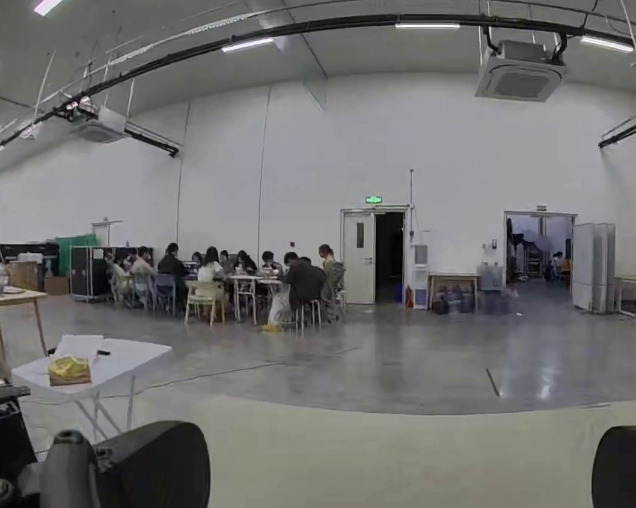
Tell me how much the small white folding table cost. I can't tell what the table cost from a photo.
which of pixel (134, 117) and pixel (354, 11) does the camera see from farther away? pixel (134, 117)
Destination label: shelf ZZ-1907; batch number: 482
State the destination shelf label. Shelf ZZ-1907
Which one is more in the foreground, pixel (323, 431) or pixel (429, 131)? pixel (323, 431)
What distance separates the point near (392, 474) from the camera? 0.9 meters
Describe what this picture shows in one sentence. A group of people sit around tables in a large, white-walled hall with a shiny grey floor, with open doorways behind them and a small white table in the left foreground.
